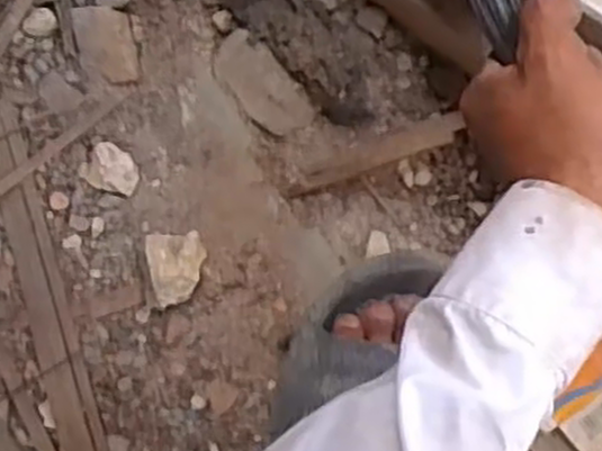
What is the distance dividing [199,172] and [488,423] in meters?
0.30

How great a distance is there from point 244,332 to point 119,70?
192 mm

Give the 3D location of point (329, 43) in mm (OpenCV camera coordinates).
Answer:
(16, -111, 557)

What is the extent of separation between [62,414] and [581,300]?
1.127 feet

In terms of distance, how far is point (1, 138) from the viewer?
58.0cm

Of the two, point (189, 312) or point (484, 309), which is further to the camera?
point (189, 312)

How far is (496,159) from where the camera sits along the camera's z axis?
0.44 metres

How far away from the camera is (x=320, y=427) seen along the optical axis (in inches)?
14.51

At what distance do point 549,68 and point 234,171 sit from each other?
239 millimetres

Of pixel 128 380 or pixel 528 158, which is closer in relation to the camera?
pixel 528 158

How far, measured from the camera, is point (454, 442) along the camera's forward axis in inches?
13.84

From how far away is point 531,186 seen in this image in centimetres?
40.6

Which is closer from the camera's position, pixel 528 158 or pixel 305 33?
pixel 528 158

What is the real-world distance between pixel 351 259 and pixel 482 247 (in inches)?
7.78

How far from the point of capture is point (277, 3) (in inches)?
21.94

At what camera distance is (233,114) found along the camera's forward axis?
58.7cm

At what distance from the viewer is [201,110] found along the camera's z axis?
1.938 ft

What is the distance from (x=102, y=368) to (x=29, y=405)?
0.06m

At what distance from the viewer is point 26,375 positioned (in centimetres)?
57.6

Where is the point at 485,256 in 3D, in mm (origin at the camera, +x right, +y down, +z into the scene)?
(77, 14, 393)

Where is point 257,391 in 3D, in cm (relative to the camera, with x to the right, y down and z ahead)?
(-2.9, 11.0, 58.8)
